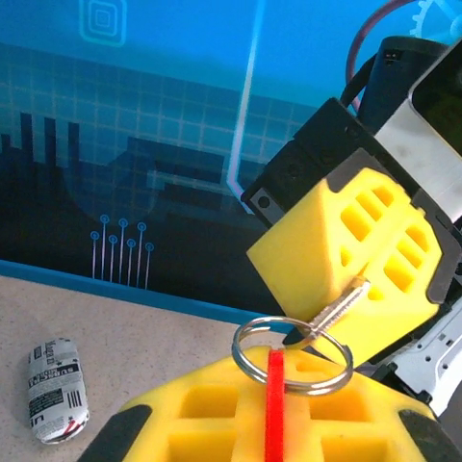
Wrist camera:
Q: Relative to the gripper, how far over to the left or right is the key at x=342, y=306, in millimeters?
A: Compared with the fingertips, the key at x=342, y=306 sits off to the side by 16 millimeters to the right.
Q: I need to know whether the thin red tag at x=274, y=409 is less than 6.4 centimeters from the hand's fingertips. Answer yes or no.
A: yes
